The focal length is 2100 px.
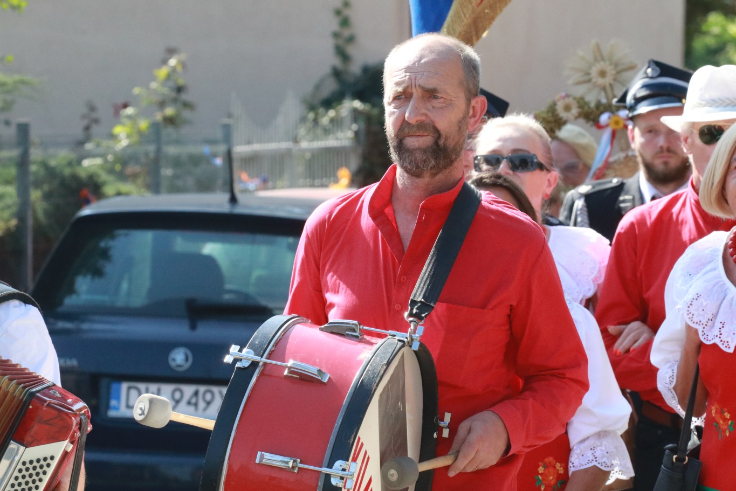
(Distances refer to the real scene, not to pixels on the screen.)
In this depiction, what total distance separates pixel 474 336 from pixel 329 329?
1.70 feet

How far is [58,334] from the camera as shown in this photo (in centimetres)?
881

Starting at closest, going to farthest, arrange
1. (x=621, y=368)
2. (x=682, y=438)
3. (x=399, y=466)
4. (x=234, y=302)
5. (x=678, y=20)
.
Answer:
(x=399, y=466), (x=682, y=438), (x=621, y=368), (x=234, y=302), (x=678, y=20)

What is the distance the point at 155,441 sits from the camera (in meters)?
8.33

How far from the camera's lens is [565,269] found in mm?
7422

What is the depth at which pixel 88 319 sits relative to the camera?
8983mm

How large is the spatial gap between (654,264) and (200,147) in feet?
45.3

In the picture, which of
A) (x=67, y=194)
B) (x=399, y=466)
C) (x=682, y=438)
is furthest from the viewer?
(x=67, y=194)

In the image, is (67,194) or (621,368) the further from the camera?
(67,194)

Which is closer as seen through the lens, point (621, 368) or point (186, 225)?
point (621, 368)

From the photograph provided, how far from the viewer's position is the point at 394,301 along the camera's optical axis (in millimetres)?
5238

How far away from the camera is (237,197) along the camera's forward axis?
33.1 ft

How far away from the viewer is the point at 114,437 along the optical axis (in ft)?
27.5

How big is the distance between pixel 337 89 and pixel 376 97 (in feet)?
2.82

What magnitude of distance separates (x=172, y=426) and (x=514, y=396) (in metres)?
3.22

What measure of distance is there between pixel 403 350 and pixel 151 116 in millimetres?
26557

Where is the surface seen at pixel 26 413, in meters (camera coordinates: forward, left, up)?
(4.76, 0.77, -0.38)

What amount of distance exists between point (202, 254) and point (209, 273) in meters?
0.15

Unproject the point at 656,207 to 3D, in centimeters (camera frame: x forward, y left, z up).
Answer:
(767, -105, 14)

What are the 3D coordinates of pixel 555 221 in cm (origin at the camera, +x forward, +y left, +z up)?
(791, -70, 9)

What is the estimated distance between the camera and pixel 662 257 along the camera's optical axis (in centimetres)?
747

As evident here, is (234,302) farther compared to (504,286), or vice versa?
(234,302)

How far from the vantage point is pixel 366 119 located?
102ft
